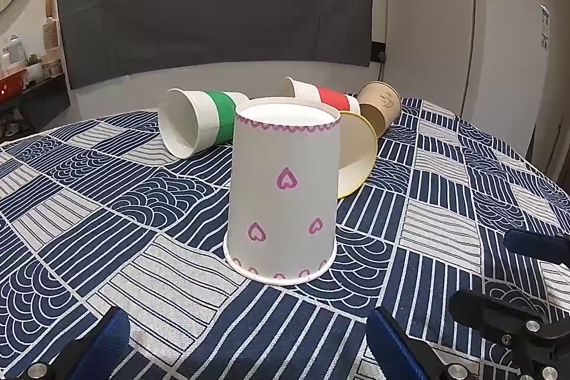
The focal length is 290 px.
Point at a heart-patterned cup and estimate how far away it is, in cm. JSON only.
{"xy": [283, 190], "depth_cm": 13.5}
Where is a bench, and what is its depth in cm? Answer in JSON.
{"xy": [65, 221], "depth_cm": 21.5}
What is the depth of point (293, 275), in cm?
16.3
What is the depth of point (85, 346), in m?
0.08
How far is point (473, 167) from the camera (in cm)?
29.8
